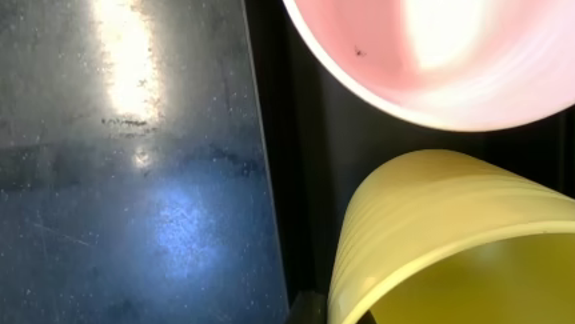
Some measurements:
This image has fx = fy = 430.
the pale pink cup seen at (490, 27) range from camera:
5.6 inches
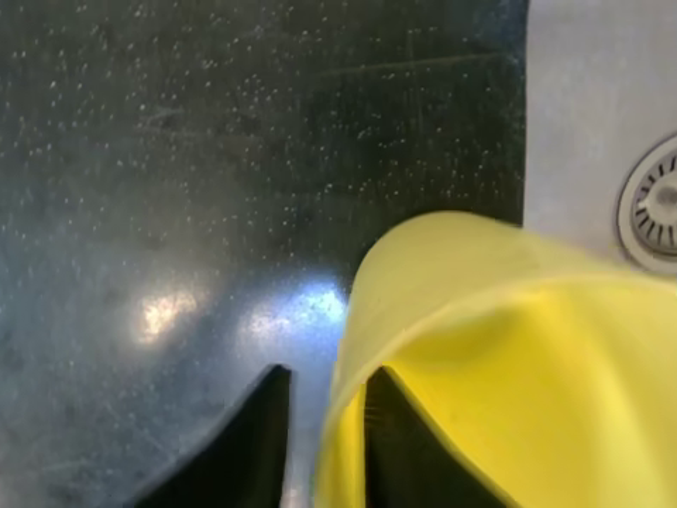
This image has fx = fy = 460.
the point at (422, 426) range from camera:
2.9 inches
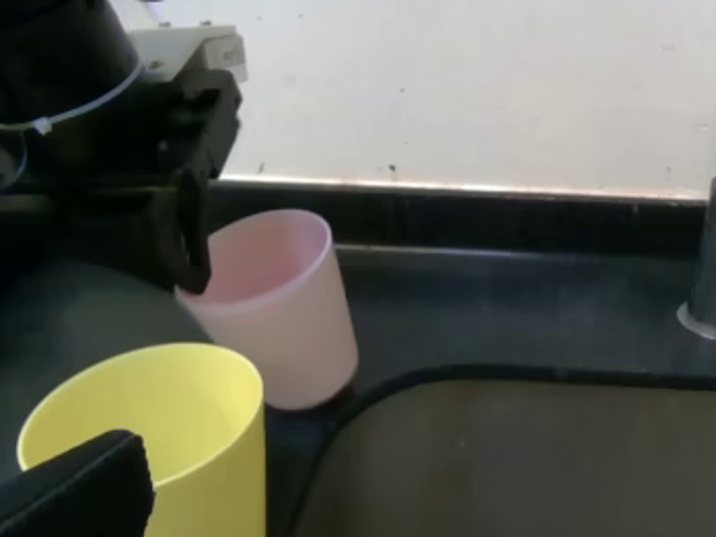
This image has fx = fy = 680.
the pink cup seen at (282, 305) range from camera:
12.0 inches
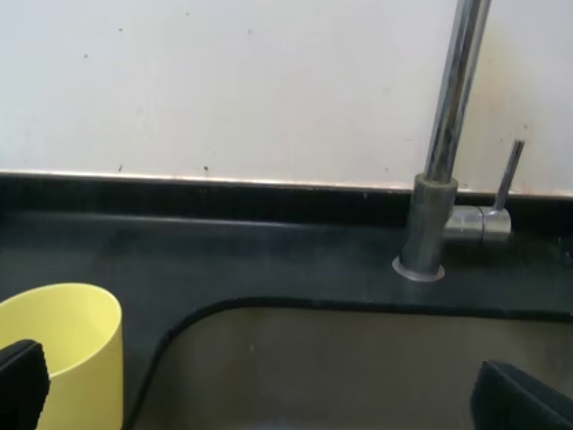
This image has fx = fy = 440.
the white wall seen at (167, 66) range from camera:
18.3 inches
